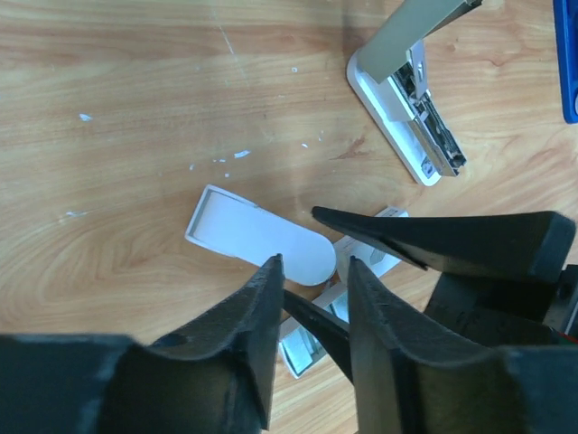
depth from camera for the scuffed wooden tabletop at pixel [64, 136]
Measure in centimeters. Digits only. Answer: 16.2
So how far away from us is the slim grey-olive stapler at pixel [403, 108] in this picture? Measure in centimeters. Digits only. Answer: 21.8
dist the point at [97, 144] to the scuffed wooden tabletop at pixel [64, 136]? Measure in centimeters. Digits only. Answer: 1.2
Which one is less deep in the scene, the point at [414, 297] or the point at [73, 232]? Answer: point at [73, 232]
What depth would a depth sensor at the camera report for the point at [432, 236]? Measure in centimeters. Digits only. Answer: 15.5
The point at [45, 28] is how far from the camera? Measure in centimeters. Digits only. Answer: 15.4
